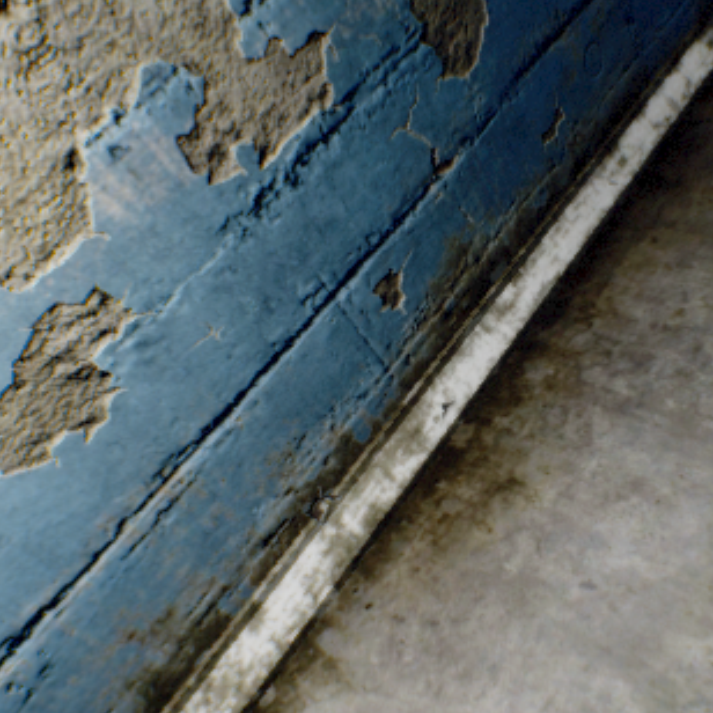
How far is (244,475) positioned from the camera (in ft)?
6.46

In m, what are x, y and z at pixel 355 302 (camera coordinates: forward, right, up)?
(2.05, 0.01, 0.15)

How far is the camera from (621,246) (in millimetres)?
2454

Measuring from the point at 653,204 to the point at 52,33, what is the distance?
74.9 inches

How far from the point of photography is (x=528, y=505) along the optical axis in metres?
2.00

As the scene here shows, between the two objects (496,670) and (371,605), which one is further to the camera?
(371,605)

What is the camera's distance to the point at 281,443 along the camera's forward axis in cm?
202

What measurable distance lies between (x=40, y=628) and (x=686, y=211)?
7.21 ft

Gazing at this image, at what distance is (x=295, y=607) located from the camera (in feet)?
6.90

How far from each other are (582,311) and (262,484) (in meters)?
1.14

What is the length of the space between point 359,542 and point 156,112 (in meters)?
1.24

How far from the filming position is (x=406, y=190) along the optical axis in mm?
2069

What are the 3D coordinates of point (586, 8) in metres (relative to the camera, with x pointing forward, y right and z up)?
(2.36, 0.77, 1.15)

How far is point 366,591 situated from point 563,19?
73.3 inches

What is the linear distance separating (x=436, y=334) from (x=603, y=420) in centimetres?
58

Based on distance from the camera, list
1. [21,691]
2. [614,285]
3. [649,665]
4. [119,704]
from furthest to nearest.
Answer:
[614,285]
[119,704]
[21,691]
[649,665]

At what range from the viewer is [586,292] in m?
2.40

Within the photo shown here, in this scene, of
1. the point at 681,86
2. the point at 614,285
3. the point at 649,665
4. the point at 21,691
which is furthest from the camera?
the point at 681,86

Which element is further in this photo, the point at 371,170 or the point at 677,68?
the point at 677,68

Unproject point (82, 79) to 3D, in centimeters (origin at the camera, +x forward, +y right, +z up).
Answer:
(152, -49, 52)

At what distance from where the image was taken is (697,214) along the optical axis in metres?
2.36

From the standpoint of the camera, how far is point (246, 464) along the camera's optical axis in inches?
77.4

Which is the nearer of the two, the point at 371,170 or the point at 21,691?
the point at 21,691
